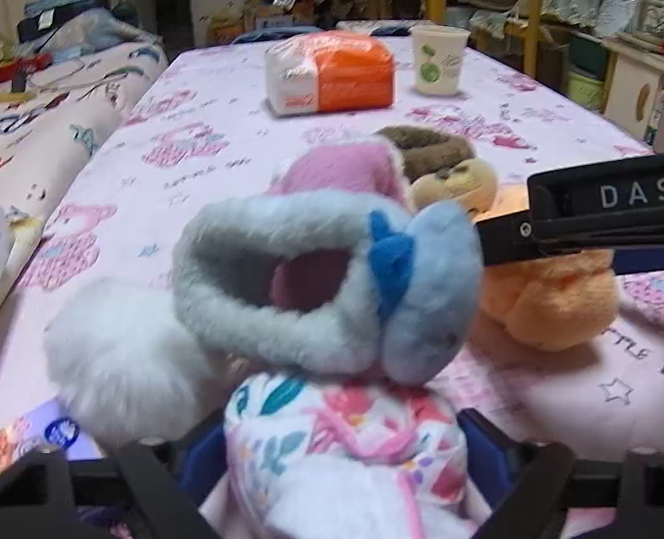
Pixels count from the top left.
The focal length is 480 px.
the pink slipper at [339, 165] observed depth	0.17 m
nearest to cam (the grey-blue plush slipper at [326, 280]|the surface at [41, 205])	The grey-blue plush slipper at [326, 280]
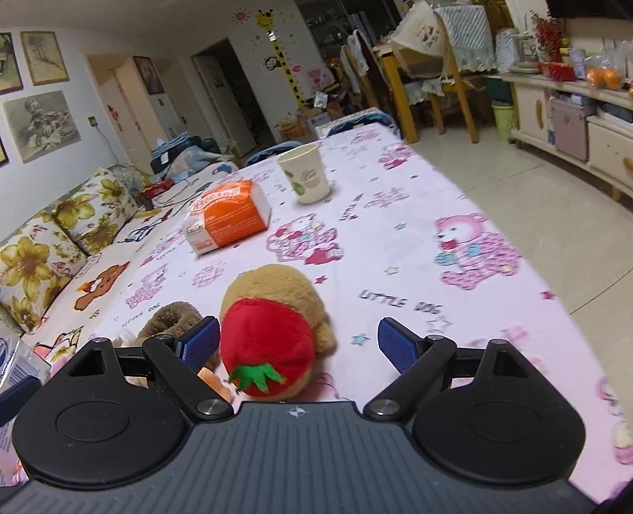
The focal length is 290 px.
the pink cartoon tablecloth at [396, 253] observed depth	0.24 m
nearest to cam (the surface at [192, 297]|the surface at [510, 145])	The surface at [192, 297]
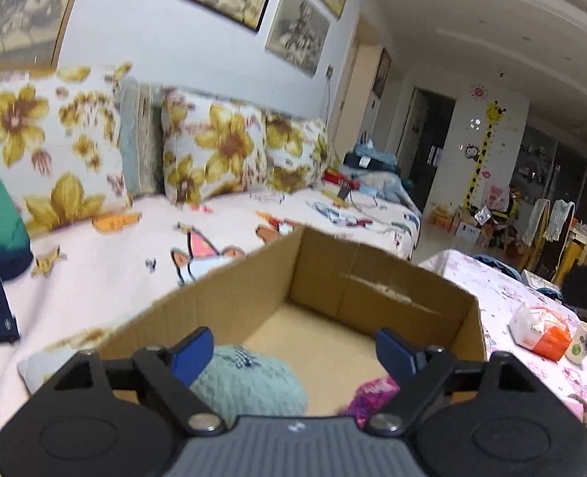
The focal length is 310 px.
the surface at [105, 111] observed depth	0.55 m
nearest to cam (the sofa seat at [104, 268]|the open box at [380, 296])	The open box
